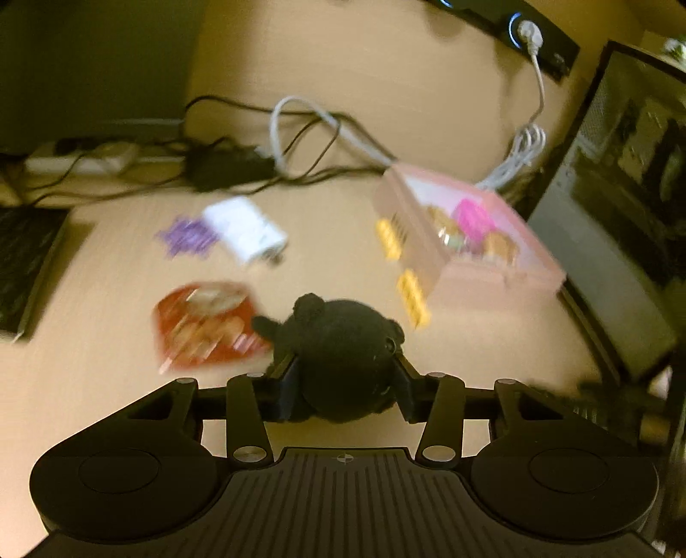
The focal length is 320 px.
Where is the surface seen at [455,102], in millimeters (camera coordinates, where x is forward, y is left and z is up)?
(405, -163, 270)

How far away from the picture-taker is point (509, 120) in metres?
0.43

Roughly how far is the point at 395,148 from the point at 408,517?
475mm

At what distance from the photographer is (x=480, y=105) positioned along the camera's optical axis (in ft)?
1.35

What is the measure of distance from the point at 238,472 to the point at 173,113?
28.5cm

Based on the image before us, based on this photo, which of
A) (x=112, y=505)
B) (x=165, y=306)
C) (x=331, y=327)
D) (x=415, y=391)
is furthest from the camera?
(x=165, y=306)

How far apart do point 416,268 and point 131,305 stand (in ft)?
0.86

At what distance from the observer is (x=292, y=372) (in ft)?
0.40

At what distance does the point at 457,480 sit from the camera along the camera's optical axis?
0.05 metres

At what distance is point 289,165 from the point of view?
43.2cm

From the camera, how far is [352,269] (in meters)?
0.32

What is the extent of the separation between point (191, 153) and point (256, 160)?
0.09 metres

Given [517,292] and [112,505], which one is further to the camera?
[517,292]

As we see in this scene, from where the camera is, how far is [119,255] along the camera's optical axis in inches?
9.26

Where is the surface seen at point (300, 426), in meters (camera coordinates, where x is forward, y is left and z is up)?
(0.189, 0.029, -0.091)

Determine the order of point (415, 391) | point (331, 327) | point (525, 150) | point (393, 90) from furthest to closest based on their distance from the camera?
point (525, 150)
point (393, 90)
point (331, 327)
point (415, 391)

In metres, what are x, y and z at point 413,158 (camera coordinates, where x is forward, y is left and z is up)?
(0.464, -0.102, 0.193)

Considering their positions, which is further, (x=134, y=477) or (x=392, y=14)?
(x=392, y=14)

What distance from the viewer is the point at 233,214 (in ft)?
0.95

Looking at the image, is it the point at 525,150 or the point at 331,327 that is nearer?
the point at 331,327

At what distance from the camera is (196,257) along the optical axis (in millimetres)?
264

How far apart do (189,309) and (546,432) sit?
21.4cm

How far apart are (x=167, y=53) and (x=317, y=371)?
0.899 ft
